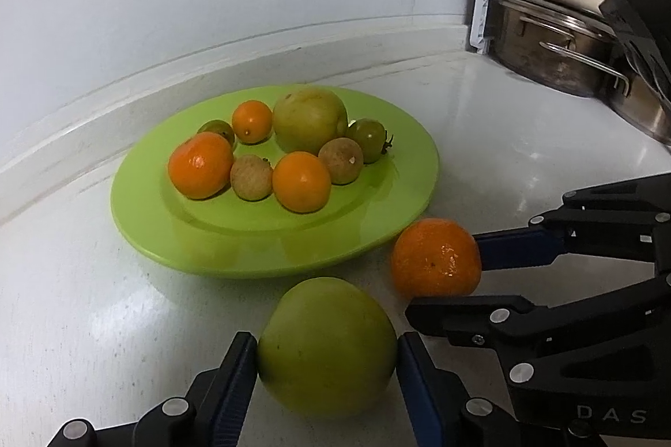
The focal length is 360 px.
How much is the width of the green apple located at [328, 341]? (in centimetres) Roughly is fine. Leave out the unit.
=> 4
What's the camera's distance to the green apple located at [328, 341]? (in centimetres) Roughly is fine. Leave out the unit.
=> 10
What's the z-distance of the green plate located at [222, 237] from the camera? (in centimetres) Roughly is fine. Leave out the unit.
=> 18
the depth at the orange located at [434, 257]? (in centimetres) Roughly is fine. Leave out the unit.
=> 14
